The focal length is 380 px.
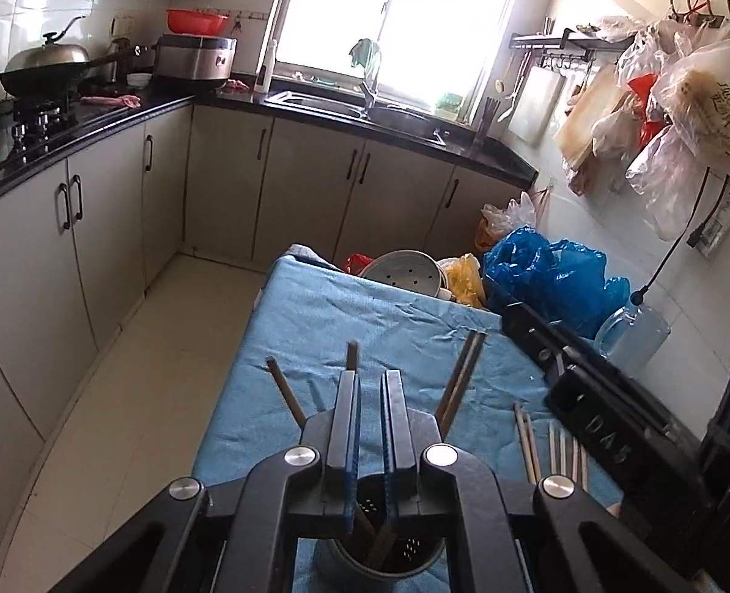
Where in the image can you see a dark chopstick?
(352,356)

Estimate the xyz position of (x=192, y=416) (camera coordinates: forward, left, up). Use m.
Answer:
(1.047, 0.538, -0.376)

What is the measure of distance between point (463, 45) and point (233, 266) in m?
1.636

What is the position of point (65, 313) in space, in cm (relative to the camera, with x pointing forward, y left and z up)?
(80.5, 83.8, -5.6)

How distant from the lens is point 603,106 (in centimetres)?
85.5

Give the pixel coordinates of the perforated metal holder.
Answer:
[389,567]

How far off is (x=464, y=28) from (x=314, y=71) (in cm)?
83.8

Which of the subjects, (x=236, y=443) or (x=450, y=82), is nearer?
(x=236, y=443)

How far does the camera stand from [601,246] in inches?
36.65

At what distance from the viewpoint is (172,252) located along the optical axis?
154.6cm

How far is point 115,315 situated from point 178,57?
100.4 centimetres

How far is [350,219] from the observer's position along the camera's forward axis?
154.7 centimetres

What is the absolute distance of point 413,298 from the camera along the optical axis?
24.18 inches

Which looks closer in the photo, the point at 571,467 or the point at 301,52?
the point at 571,467

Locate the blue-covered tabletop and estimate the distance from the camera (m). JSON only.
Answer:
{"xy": [394, 332], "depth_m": 0.536}

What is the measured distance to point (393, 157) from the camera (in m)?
1.384

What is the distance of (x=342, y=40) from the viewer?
1638 mm

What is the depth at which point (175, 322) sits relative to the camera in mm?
1326

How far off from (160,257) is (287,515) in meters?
1.621

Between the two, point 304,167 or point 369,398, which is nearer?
point 369,398
